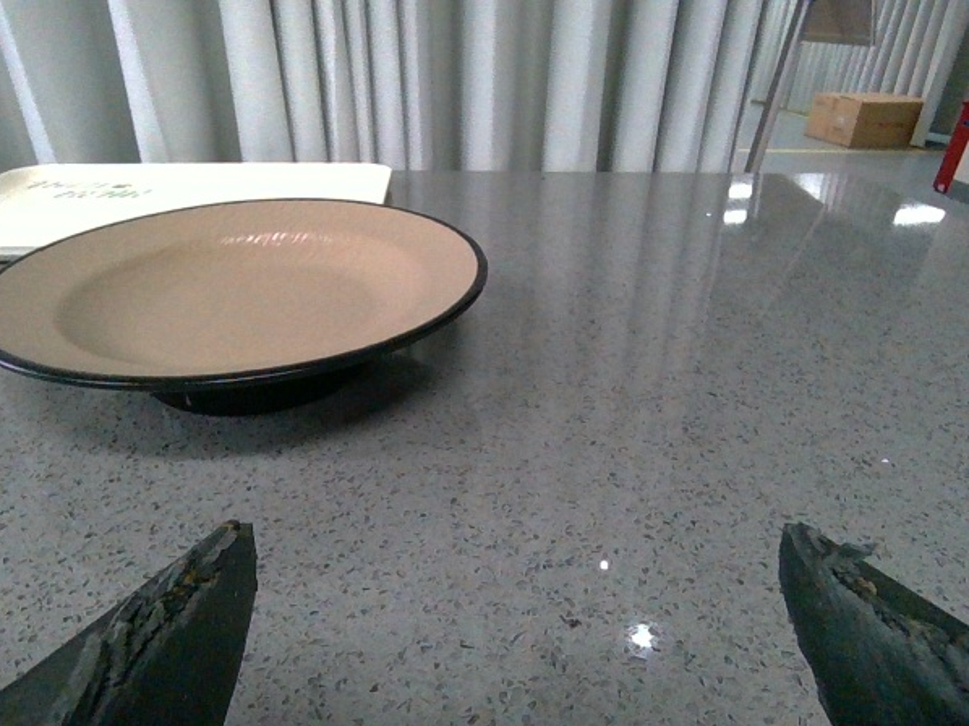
depth at the plate near <229, 295> ... 34.8 centimetres.
fingertip-to-plate near <229, 295> lateral offset ... 12.9 centimetres left.
